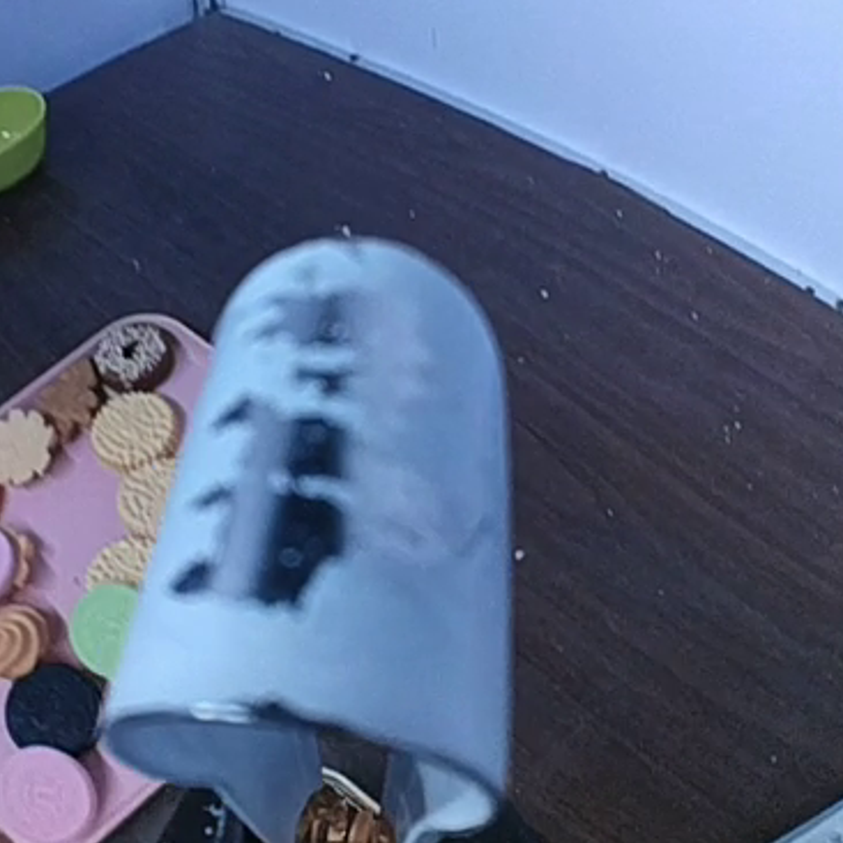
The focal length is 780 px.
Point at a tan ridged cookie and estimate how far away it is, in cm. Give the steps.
Location: (134, 429)
Edges: (92, 445), (176, 412)
Apparent size = √((176 − 92)² + (445 − 412)²) = 90 px
Actual size ≈ 4.8 cm
Depth = focal length × actual size ÷ apparent size = 780 × 4.8 ÷ 90 = 41.6 cm
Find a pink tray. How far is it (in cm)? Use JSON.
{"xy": [70, 510], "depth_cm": 38.4}
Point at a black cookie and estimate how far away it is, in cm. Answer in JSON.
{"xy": [54, 705], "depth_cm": 30.4}
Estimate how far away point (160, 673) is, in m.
0.065
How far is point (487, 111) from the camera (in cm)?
61.9
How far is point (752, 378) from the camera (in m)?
0.419
